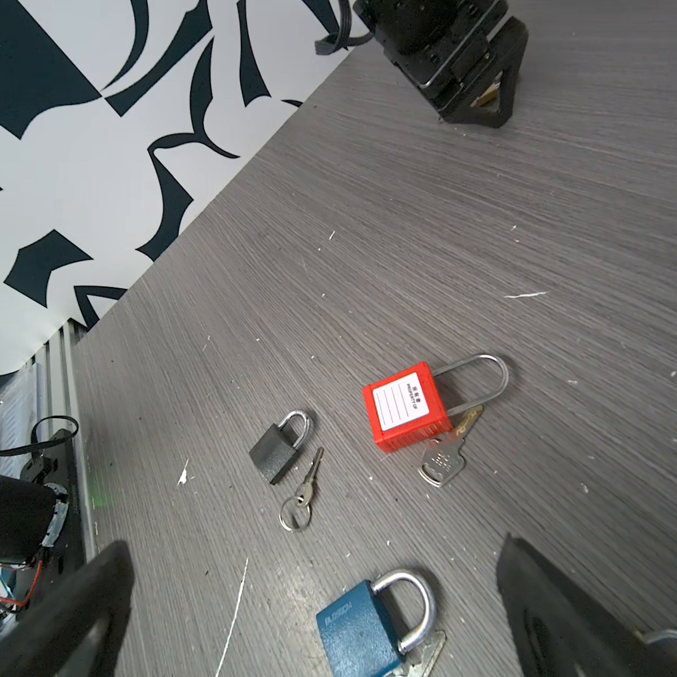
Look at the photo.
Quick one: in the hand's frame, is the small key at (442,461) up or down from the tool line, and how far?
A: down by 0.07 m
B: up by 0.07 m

A

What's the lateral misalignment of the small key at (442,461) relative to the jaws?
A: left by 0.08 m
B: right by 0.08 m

B

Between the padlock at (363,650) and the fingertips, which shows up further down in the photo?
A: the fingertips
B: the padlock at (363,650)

B

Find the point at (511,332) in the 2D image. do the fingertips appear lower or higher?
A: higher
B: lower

B

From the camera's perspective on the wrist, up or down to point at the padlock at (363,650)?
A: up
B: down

B

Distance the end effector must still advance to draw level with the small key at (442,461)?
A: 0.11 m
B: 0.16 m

A

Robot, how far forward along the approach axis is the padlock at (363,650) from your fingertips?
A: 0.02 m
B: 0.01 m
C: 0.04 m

C

